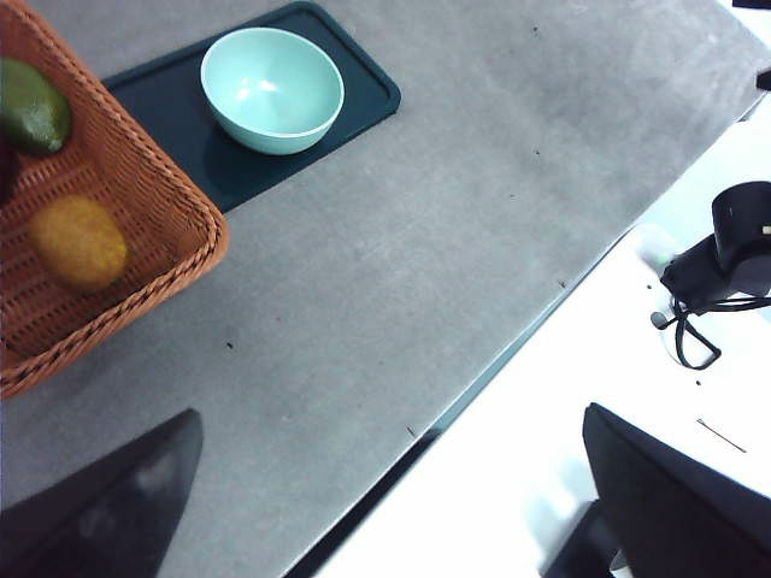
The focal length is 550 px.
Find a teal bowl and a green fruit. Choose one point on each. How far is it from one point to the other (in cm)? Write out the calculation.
Teal bowl: at (274, 89), depth ≈ 53.2 cm
Green fruit: at (36, 119), depth ≈ 40.2 cm
Offset in the image plane ≈ 16.1 cm
Depth offset = 53.2 - 40.2 = 13.0 cm
Distance = √(offset in the image plane² + depth offset²) = √(16.1² + 13.0²) = 20.7 cm
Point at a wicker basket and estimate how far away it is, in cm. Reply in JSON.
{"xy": [111, 163], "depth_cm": 43.3}
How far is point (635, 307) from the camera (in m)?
0.545
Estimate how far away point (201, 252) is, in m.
0.383
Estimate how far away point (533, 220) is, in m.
0.564
